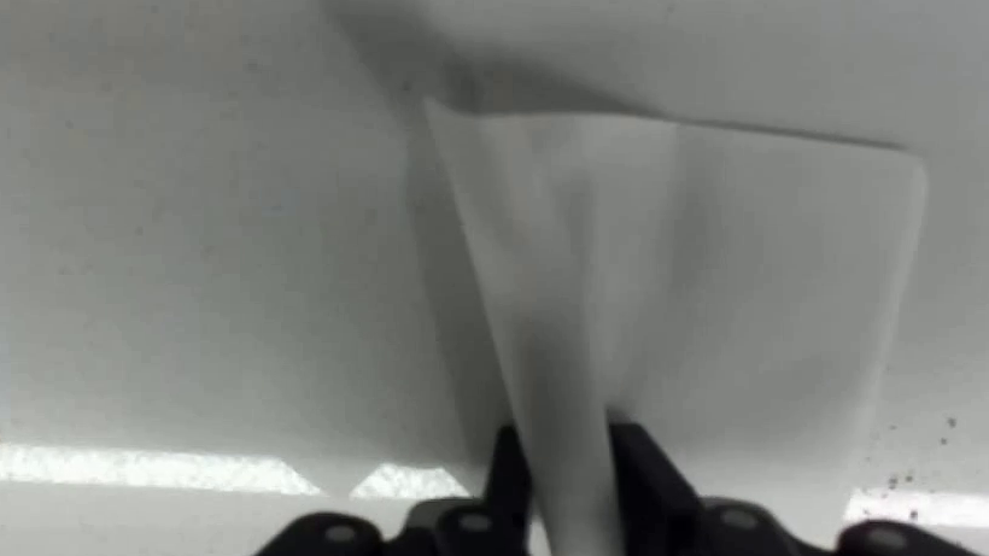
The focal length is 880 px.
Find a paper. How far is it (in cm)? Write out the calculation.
Pixel: (689, 249)
Edge pixels: (508, 391), (905, 278)
Span in the image = √((905 − 508)² + (391 − 278)²) = 413 px
Physical span ≈ 7.5 cm
Distance = focal length × physical span / span in the image = 880 × 7.5 / 413 = 16.0 cm
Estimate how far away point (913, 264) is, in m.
0.161
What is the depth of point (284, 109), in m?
0.147
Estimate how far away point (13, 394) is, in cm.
16.0
